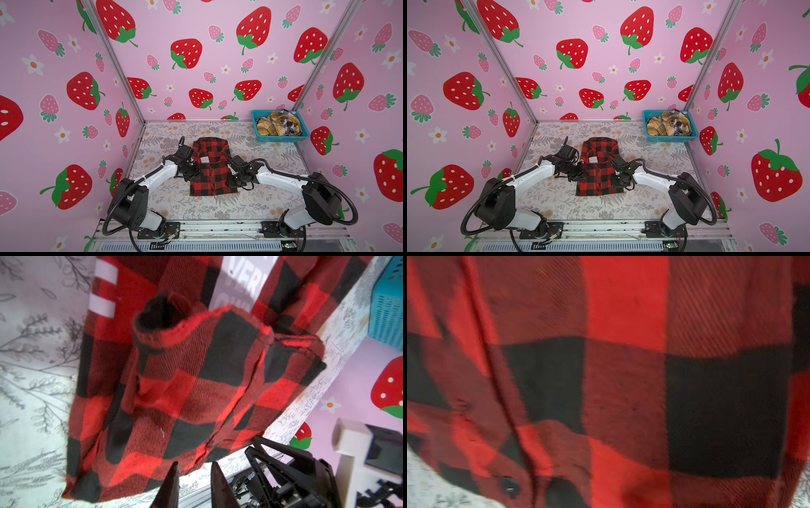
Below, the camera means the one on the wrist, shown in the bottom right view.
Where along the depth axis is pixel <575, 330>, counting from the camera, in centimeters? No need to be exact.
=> Its depth is about 9 cm.
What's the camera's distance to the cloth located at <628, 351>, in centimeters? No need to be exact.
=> 8 cm.
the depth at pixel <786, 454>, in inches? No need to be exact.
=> The camera is 3 in from pixel <786, 454>.
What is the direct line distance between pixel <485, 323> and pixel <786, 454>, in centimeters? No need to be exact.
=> 13 cm or so.
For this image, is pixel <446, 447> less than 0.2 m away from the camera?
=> yes
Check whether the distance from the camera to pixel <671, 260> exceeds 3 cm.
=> yes
